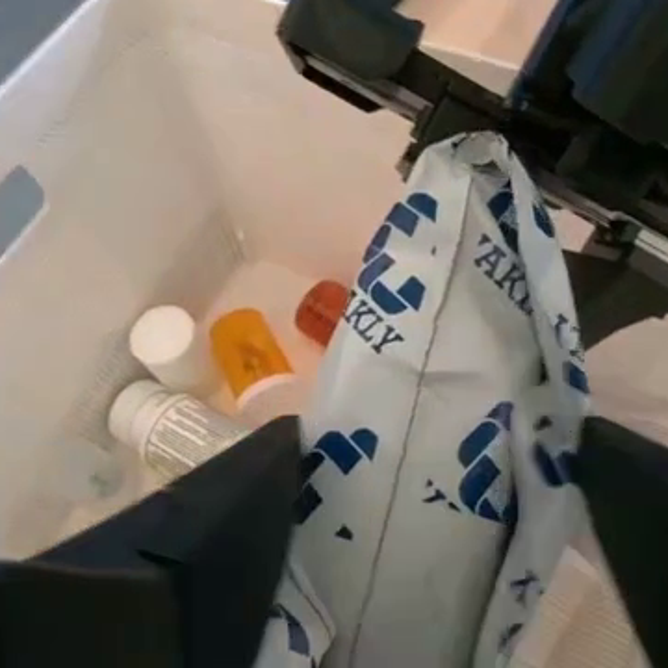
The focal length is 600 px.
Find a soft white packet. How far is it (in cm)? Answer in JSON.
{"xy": [446, 427], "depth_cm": 10.3}
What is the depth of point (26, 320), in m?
0.303
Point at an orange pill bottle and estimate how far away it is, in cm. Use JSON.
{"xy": [249, 351], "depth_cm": 40.0}
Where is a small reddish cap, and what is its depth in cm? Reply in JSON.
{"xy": [320, 308], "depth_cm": 40.8}
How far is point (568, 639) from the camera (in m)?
0.333
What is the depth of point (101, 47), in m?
0.283
